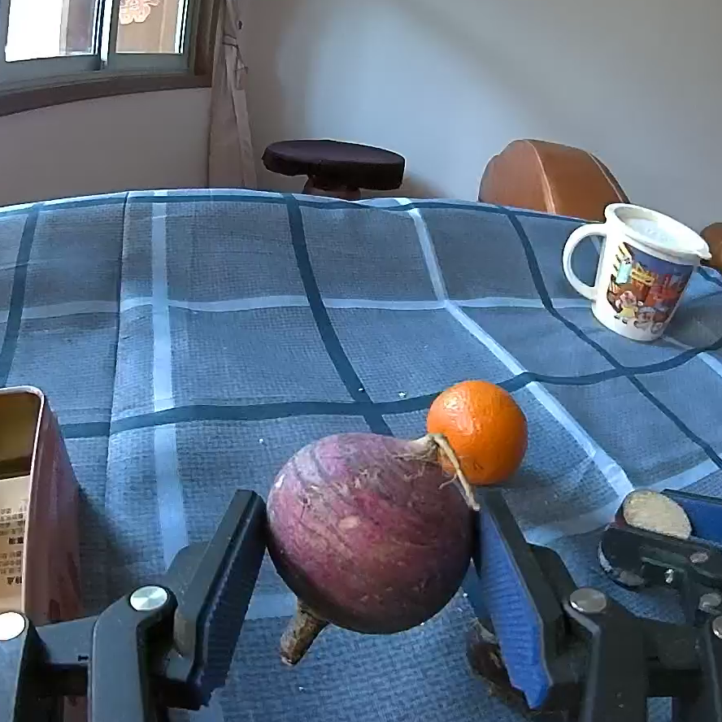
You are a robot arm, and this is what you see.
Comparing the blue checked cloth with the small orange at (482, 423), the object at greater depth is the blue checked cloth.
The round purple radish has a depth from the camera of 96 mm.
From where the picture was taken, the dark stool is about 1919 mm away.
To grasp the round purple radish, the gripper must open about 45 mm.
